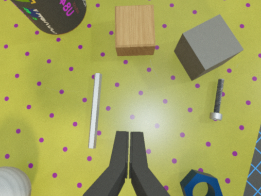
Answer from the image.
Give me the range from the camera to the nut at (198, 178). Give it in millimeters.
About 133 millimeters
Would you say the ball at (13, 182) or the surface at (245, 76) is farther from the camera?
The surface at (245, 76)
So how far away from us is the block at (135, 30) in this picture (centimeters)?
About 14.5 centimeters
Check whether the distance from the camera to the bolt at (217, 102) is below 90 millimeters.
Nope
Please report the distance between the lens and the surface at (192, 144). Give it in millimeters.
About 150 millimeters
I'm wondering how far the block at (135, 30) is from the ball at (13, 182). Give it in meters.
About 0.141 meters
